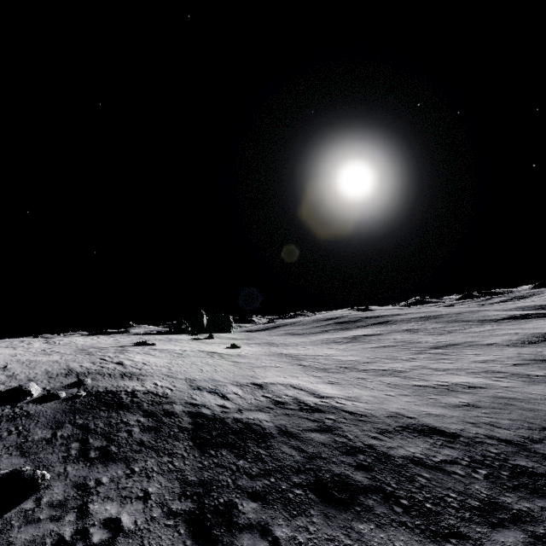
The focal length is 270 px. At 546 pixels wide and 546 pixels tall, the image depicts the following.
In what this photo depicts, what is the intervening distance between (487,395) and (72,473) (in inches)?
834

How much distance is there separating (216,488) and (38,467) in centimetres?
671

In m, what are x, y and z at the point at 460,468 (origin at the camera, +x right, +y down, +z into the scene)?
(6.85, 7.16, 9.98)

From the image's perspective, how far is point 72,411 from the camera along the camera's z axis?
46.4 feet

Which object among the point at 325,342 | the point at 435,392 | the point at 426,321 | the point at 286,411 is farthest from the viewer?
the point at 426,321

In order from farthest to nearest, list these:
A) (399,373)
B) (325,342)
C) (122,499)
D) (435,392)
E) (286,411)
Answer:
(325,342)
(399,373)
(435,392)
(286,411)
(122,499)

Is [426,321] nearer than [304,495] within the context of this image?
No

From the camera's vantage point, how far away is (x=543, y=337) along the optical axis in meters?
31.7

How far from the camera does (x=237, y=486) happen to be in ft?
31.2

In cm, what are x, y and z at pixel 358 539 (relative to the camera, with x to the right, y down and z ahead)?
(235, 730, 747)

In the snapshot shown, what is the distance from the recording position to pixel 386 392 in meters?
18.1

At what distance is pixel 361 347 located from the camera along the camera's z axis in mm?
40250

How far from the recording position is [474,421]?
43.8 ft

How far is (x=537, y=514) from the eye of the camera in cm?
784

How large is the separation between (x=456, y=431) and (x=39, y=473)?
16750 mm

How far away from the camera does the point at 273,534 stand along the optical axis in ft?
25.3

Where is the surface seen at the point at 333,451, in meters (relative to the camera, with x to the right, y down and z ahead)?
(2.51, 7.47, 11.41)

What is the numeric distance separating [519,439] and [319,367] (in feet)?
52.8

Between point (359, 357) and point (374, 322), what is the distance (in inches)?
2046

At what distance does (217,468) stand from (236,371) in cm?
1268

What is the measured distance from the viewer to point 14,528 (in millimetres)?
7672

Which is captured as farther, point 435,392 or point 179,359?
point 179,359
